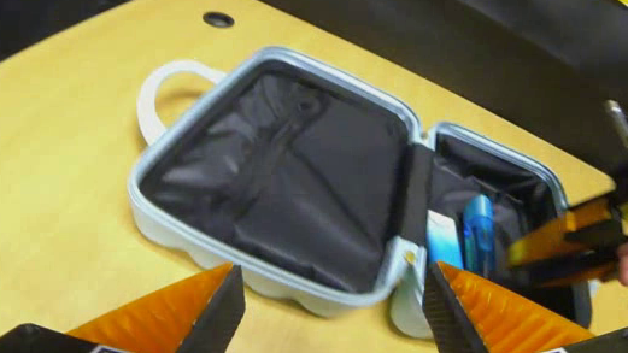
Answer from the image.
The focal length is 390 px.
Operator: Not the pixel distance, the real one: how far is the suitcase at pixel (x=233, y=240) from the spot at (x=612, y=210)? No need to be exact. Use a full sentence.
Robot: The segment joining the suitcase at pixel (x=233, y=240) and the spot at (x=612, y=210) has a length of 28 centimetres.
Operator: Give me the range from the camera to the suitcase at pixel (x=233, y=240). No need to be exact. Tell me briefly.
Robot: The suitcase at pixel (x=233, y=240) sits 26 centimetres from the camera.
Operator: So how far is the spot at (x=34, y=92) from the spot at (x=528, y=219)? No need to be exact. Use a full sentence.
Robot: As the crow flies, the spot at (x=34, y=92) to the spot at (x=528, y=219) is 62 centimetres.
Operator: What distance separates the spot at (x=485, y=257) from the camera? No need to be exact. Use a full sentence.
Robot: The range from the camera to the spot at (x=485, y=257) is 38 centimetres.
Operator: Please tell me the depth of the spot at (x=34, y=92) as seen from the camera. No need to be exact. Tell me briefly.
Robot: The spot at (x=34, y=92) is at a depth of 31 centimetres.
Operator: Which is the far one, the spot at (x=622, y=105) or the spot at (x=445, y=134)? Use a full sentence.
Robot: As for the spot at (x=622, y=105) and the spot at (x=445, y=134), the farther away is the spot at (x=622, y=105).
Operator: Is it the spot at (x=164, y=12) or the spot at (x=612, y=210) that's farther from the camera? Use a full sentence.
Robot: For the spot at (x=164, y=12) versus the spot at (x=612, y=210), the deeper object is the spot at (x=164, y=12).
